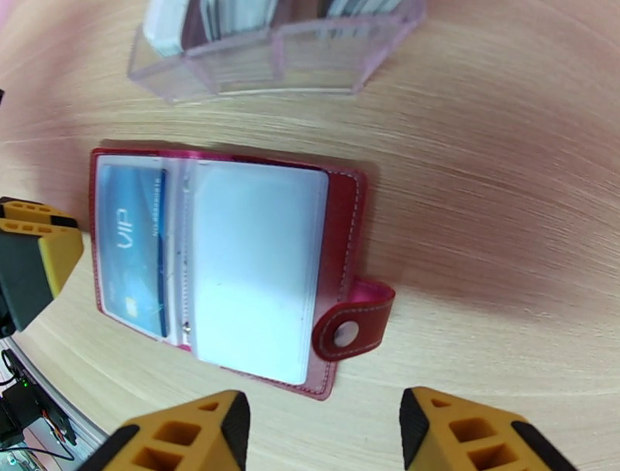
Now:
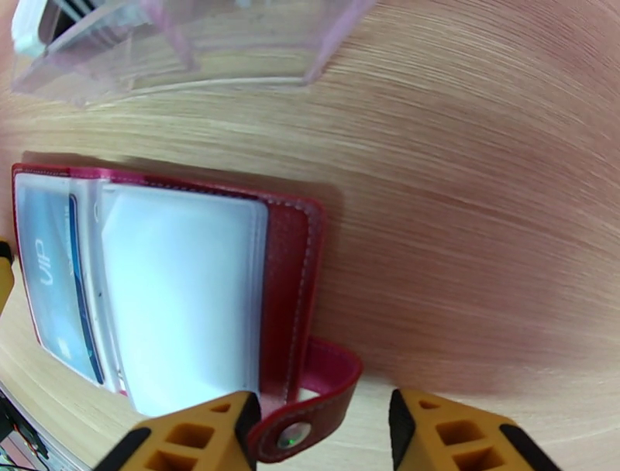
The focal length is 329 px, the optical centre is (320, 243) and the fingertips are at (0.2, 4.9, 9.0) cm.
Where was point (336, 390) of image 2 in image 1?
[378, 301]
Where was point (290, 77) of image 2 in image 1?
[342, 89]
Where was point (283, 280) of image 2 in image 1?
[336, 227]
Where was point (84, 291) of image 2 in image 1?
[164, 250]
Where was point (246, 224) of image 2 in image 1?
[312, 187]
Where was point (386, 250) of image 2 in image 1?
[410, 207]
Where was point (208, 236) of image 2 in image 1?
[284, 196]
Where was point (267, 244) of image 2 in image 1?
[327, 202]
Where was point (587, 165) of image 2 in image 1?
[557, 145]
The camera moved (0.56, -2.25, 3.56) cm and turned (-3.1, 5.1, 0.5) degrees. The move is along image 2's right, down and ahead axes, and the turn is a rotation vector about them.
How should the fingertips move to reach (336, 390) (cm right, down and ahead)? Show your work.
Match in image 1: (378, 301)
Lens distortion: too large to triangulate
Depth by eye ~ 7.5 cm
Right of the camera ~ 0.4 cm
Down from the camera ~ 3.6 cm
Offset = (right, down, depth) - fingertips = (0.4, 3.6, 7.5) - (0.2, 4.9, 9.0) = (0.2, -1.3, -1.5) cm
Between the fingers? maybe
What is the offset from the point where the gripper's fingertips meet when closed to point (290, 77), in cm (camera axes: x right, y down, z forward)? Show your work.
Match in image 1: (342, 89)
Lens distortion: too large to triangulate
Depth by eye ~ 7.9 cm
Right of the camera ~ -0.8 cm
Down from the camera ~ -4.4 cm
Offset = (right, down, depth) - fingertips = (-0.8, -4.4, 7.9) - (0.2, 4.9, 9.0) = (-1.0, -9.3, -1.1) cm
Between the fingers? no
